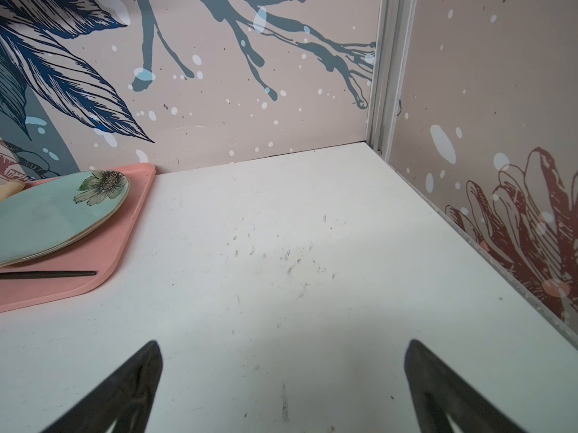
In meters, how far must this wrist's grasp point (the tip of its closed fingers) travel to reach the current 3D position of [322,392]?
0.107

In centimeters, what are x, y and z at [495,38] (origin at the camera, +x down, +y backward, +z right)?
(-17.8, -26.4, 22.1)

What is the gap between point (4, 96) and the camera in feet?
1.192

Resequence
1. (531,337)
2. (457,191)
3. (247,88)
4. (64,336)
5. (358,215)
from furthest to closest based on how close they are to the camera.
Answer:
1. (247,88)
2. (457,191)
3. (358,215)
4. (64,336)
5. (531,337)

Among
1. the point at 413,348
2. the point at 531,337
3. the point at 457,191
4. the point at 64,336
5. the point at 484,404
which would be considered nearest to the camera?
the point at 484,404

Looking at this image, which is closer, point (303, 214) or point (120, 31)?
point (303, 214)

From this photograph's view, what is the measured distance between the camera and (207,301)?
23.5 cm

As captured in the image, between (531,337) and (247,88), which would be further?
(247,88)

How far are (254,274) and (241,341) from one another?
0.066 meters

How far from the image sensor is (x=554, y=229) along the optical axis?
0.243 metres

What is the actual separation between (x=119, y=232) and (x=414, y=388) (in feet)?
1.151

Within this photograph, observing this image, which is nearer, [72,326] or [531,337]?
[531,337]

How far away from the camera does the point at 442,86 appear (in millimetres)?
341

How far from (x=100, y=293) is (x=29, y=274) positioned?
3.75 inches

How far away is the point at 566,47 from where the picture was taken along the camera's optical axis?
21.0cm

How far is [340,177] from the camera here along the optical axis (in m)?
0.385

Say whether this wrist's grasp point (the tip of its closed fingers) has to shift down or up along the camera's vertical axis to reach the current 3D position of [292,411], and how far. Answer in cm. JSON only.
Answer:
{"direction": "down", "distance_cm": 7.5}

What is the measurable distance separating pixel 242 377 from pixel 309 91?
422mm

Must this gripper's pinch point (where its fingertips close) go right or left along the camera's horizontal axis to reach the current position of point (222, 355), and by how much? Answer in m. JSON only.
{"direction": "left", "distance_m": 0.053}

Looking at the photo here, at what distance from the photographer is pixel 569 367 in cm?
17.8

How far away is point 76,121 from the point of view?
399 mm

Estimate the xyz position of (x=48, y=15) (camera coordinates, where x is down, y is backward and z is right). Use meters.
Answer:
(-0.260, -0.326, -0.334)

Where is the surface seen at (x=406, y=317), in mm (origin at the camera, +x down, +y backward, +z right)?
(81, -212, 101)

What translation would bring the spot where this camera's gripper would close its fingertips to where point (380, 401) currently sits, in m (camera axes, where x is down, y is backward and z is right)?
(0.069, -0.074, 0.064)

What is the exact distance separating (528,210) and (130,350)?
408 mm

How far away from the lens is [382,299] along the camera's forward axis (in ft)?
0.740

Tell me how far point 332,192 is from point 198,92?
28.0cm
